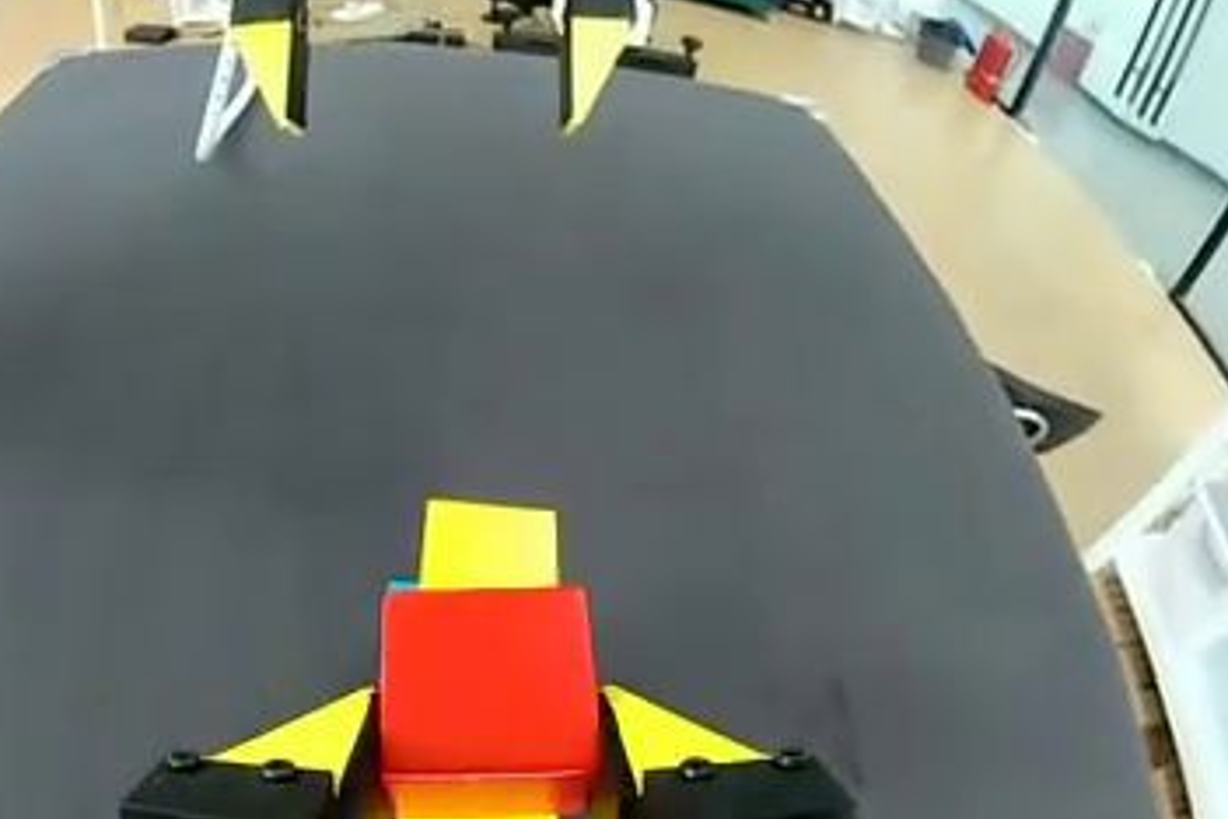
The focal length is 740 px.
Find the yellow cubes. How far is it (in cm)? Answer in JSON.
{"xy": [488, 547], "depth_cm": 16.4}
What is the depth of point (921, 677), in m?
0.253
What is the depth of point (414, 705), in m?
0.096
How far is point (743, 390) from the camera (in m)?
0.339
